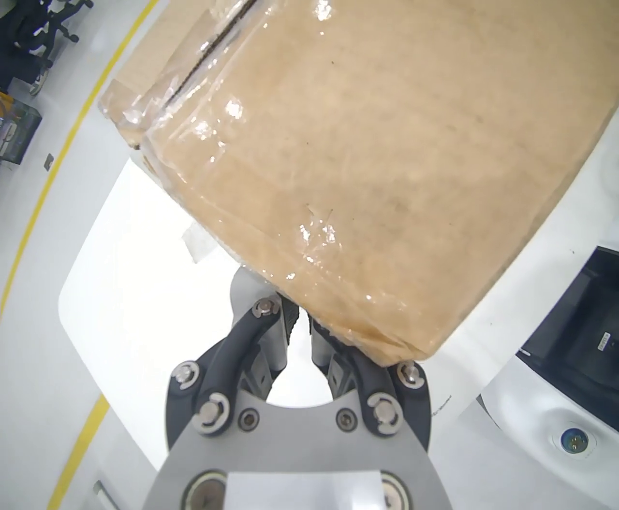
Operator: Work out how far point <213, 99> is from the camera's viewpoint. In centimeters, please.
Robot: 7.8cm, roughly.
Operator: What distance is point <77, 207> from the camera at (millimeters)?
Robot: It's about 1380mm away.
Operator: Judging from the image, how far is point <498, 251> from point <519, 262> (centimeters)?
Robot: Around 21.6cm.
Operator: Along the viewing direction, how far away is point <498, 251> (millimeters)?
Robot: Approximately 63mm.
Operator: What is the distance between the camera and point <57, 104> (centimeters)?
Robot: It's about 157.9cm away.
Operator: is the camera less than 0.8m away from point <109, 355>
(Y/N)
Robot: Y
